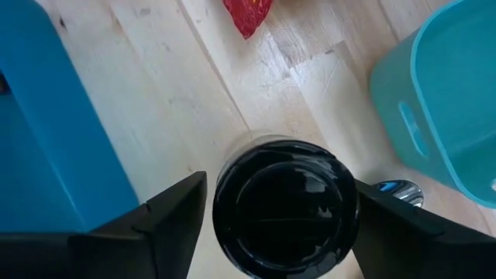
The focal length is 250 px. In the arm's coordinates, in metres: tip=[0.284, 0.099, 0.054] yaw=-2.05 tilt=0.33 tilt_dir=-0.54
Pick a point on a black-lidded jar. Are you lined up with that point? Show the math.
Black-lidded jar: at (287, 206)
Spot straight below the gripper: (272, 183)
Error right in the picture ≈ 0.000 m
Error up in the picture ≈ 0.000 m
Picture right, in the arm's axes = (cos(yaw), sin(yaw)) = (cos(-2.05), sin(-2.05)) = (-0.461, -0.887)
Picture up, in the arm's axes = (-sin(yaw), cos(yaw)) = (0.887, -0.461)
Move = error right * picture right + error up * picture up = 0.000 * (-0.461, -0.887) + 0.000 * (0.887, -0.461) = (0.000, 0.000) m
New position = tip + move = (0.284, 0.099) + (0.000, 0.000) = (0.284, 0.099) m
Distance to move = sqrt(0.000^2 + 0.000^2) = 0.000 m
Lined up (within 0.02 m)? 0.000 < 0.02, so yes
